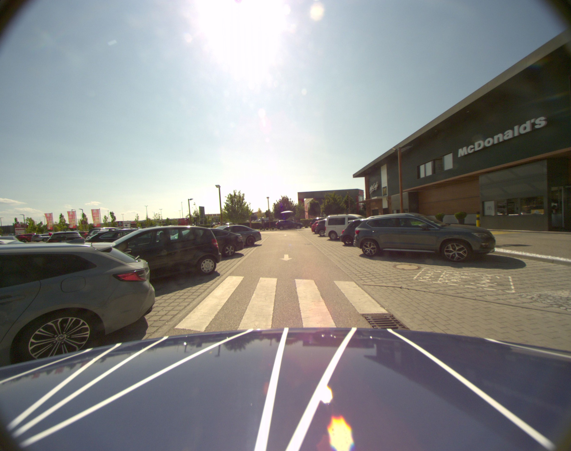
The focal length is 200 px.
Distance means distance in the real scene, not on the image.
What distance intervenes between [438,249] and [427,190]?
709 inches

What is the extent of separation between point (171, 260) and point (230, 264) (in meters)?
3.21

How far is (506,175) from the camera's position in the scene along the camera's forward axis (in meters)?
12.3

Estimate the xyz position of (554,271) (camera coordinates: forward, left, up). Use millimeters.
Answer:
(5180, -6911, -1128)

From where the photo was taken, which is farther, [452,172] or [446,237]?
[452,172]

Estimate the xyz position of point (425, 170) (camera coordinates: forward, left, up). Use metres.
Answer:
(21.29, -14.75, 6.06)

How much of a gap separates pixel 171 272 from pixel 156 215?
4488 cm

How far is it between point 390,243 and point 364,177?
1296 inches

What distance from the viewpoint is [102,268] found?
9.29 ft

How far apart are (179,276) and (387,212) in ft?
96.2

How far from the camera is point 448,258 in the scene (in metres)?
6.24

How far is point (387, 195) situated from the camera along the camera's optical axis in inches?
1137

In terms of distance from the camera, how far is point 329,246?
13.0m

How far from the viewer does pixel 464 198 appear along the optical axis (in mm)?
16612

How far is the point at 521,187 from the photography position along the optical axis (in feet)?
37.9

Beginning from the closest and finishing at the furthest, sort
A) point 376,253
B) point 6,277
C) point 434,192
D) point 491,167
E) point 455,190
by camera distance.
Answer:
point 6,277
point 376,253
point 491,167
point 455,190
point 434,192

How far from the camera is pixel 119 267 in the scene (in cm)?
314

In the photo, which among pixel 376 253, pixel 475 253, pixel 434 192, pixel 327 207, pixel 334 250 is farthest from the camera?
pixel 327 207

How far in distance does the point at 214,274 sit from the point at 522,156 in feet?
62.1

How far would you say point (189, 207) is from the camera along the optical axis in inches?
1370

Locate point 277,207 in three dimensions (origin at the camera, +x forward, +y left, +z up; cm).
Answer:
(3987, 179, 394)

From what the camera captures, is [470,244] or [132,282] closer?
[132,282]

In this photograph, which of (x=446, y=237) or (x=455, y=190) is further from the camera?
(x=455, y=190)
